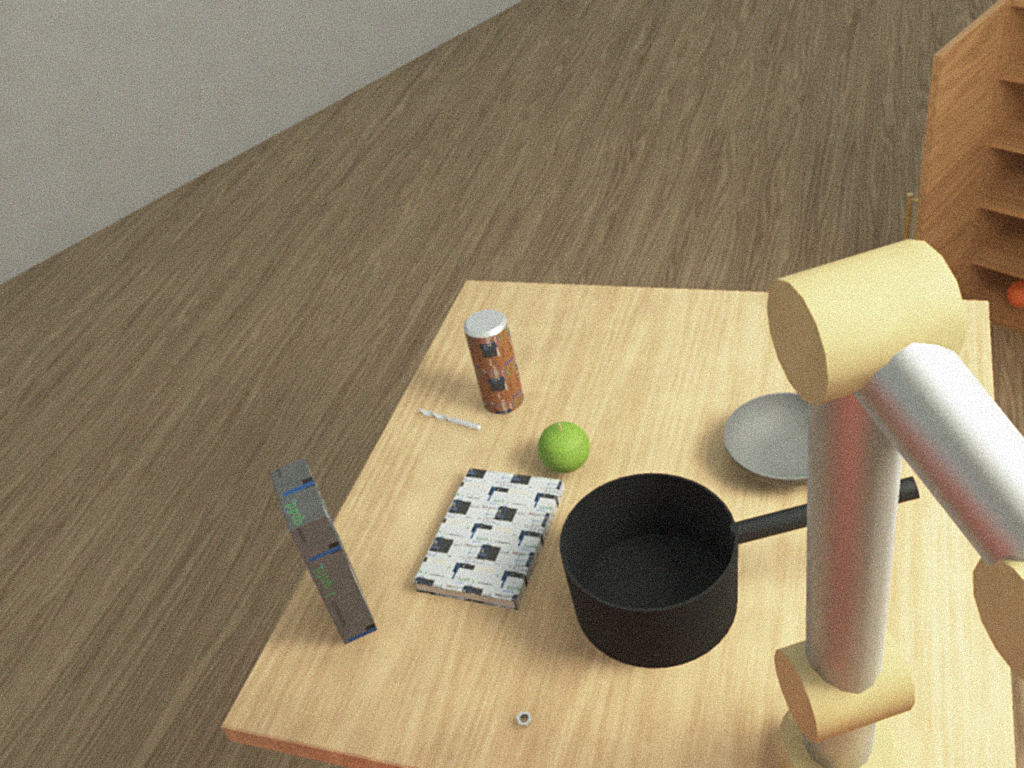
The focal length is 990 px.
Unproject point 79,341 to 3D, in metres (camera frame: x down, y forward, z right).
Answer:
(-0.120, 2.806, -1.221)

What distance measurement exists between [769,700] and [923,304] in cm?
51.0

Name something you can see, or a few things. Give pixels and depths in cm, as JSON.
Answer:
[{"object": "can", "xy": [494, 361], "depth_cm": 119.9}]

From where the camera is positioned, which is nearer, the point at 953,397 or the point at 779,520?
the point at 953,397

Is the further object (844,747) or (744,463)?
(744,463)

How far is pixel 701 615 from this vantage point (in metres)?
0.910

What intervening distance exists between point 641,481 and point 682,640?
0.170 metres

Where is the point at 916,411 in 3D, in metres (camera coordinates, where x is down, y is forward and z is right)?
(0.014, 0.524, 0.213)

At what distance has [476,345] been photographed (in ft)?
3.894

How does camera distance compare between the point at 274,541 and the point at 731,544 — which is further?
the point at 274,541

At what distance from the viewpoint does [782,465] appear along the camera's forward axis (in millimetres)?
1112

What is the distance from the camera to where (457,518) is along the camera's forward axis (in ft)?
3.677

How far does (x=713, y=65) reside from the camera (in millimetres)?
3425

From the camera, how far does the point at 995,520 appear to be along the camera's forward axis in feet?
1.696

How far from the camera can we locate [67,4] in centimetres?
296.3

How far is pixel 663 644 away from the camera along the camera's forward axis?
92.4 centimetres

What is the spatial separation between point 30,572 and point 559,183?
5.832ft

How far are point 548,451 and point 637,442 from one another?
0.388ft
